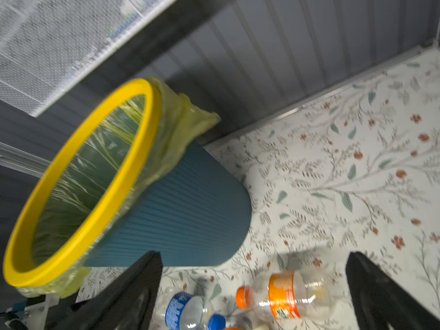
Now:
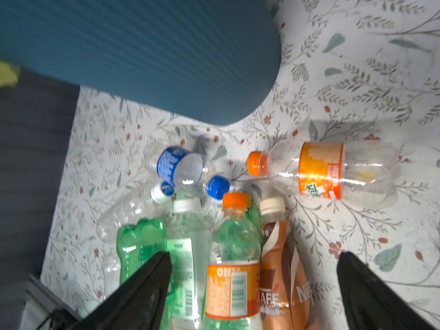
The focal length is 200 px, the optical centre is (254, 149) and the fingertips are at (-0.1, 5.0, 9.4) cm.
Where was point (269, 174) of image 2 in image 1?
[252, 306]
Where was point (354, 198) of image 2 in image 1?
[313, 315]
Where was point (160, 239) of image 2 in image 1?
out of view
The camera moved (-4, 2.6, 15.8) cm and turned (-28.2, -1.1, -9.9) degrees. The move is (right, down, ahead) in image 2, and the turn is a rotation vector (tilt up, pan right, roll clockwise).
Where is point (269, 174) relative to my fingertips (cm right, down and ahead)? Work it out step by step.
Match in image 1: (252, 306)
Lens distortion: small, but non-square pixels can throw off triangulation
Depth ≈ 23.5 cm
Right of the camera ≈ 1.7 cm
Down from the camera ≈ 2.8 cm
From the fingertips = (right, down, depth) − fingertips = (1.7, 2.8, 23.5) − (-0.1, 5.0, 9.4) = (1.8, -2.2, 14.1) cm
If I closed now, would that point be between the fingertips? no
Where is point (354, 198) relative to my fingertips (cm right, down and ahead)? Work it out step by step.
Match in image 1: (313, 315)
Lens distortion: small
Corrected for the turn = (313, 315) rotated by (28.2, 1.1, 9.9) degrees = (288, 196)
Parallax in x = 288 − 354 = -66 px
Pixels from centre = 288 − 254 = 34 px
Depth = (focal length × move right − pixels from centre × move ahead) ÷ parallax = (200 × (-4) − 34 × 15.8) ÷ (-66) = (-800 − 537.2) ÷ (-66) = -1337.2 ÷ (-66) = 20.3 cm
Right of the camera ≈ 10.2 cm
Down from the camera ≈ 4.8 cm
From the fingertips = (right, down, depth) − fingertips = (10.2, 4.8, 20.3) − (-0.1, 5.0, 9.4) = (10.3, -0.2, 10.9) cm
If I closed now, would that point be between the fingertips? no
